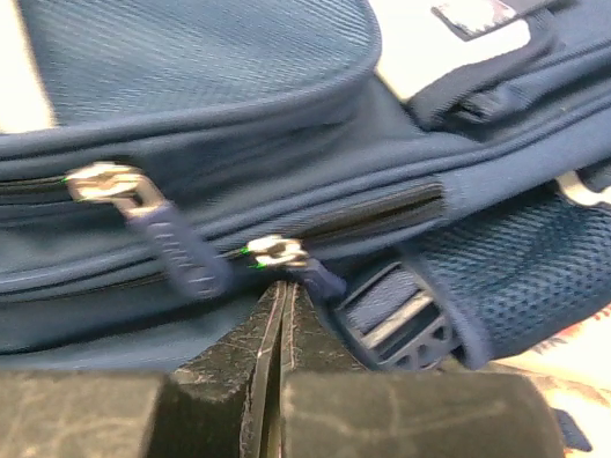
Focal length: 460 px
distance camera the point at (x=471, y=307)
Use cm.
14.5 cm
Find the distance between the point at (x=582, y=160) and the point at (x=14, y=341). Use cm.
19.0 cm
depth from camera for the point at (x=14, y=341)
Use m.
0.122 m
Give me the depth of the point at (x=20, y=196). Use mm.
100 mm
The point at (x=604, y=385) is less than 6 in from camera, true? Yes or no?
no
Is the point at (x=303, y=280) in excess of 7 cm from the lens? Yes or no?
yes
